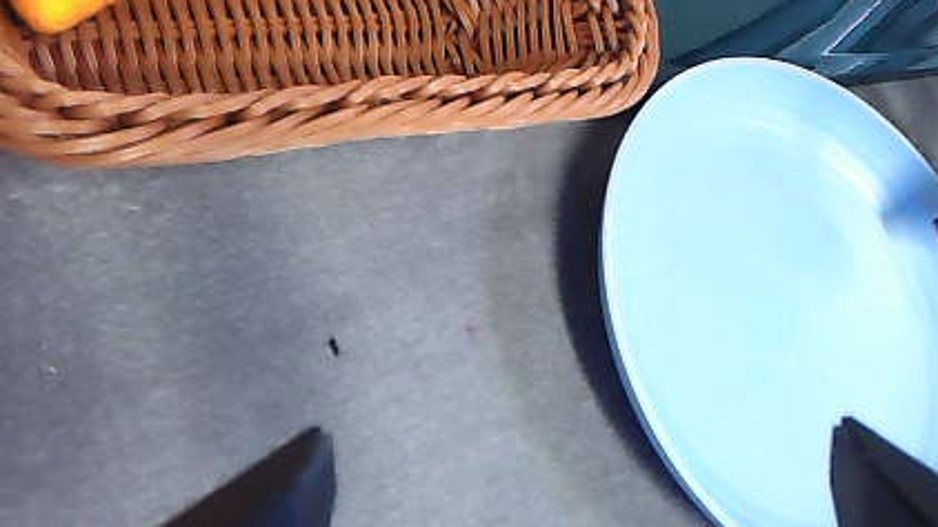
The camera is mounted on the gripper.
Operator check: the light-blue plate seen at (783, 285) left or right of TCP?
1: left
2: right
Answer:
2
how far is the light-blue plate in front of gripper along the direction its pointing
1: 509 mm
2: 250 mm
Answer:
2
